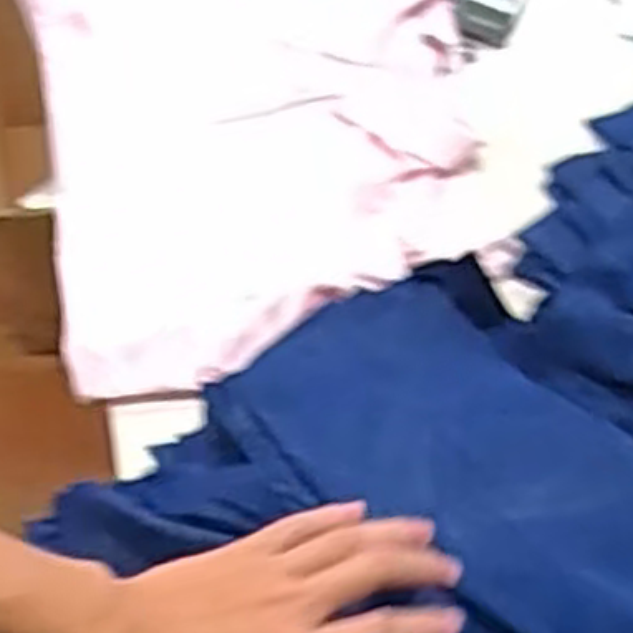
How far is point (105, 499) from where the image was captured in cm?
65.5

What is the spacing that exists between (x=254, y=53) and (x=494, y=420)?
38.0 cm

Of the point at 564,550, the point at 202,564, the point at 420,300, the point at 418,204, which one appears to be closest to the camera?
the point at 202,564

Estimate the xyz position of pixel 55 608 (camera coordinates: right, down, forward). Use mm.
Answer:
(-108, 119, 504)

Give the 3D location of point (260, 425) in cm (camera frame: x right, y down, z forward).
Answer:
(-3.1, 5.9, 66.6)

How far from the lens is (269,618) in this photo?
0.547 metres

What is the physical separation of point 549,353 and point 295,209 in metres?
0.204

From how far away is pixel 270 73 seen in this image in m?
0.907

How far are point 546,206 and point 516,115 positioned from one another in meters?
0.088

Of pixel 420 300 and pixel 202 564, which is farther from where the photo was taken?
pixel 420 300

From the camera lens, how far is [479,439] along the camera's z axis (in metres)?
0.688

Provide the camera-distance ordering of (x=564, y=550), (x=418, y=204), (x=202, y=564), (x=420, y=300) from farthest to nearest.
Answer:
(x=418, y=204) > (x=420, y=300) > (x=564, y=550) > (x=202, y=564)

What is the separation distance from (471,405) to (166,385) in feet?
0.659

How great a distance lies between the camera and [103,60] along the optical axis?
924 mm

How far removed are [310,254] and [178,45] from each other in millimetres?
238

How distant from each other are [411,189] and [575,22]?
9.74 inches

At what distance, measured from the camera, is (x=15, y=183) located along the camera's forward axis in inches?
73.76

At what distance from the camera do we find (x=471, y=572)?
62.8 cm

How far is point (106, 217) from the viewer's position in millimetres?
854

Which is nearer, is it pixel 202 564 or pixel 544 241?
pixel 202 564

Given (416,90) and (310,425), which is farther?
(416,90)

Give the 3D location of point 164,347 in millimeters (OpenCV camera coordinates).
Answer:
(-99, 19, 776)

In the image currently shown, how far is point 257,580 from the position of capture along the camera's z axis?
0.561 meters
